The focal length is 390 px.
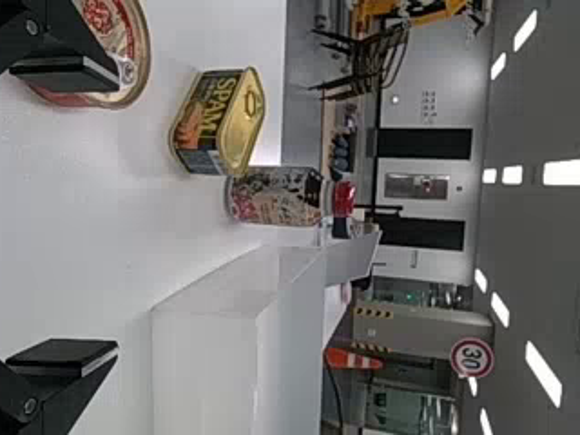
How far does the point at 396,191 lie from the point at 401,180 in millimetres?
245

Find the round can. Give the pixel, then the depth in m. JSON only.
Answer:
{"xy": [131, 46], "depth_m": 0.231}

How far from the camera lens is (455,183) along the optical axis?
759.5 cm

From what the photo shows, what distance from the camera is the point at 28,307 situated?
8.29 inches

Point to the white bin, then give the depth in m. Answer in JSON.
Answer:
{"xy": [203, 361], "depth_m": 0.301}

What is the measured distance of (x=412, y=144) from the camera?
783.3cm

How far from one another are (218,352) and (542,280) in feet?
17.324

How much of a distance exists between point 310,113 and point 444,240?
5.103 m

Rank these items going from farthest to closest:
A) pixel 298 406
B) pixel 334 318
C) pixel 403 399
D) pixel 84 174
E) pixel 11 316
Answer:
1. pixel 403 399
2. pixel 334 318
3. pixel 298 406
4. pixel 84 174
5. pixel 11 316

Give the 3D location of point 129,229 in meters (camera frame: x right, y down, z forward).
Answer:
(-0.114, 0.008, 0.283)

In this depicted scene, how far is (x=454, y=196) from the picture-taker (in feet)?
25.059

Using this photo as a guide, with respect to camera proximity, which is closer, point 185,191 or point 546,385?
point 185,191

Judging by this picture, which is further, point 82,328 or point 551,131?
point 551,131

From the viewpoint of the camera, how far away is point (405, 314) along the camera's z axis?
717.9cm

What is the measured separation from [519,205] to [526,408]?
2692mm

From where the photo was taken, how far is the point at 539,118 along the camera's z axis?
5.012 meters

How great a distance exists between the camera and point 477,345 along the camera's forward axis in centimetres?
422.6

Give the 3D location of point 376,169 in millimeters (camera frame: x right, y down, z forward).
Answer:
(1794, -1002, 8127)

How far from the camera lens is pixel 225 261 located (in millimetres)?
436
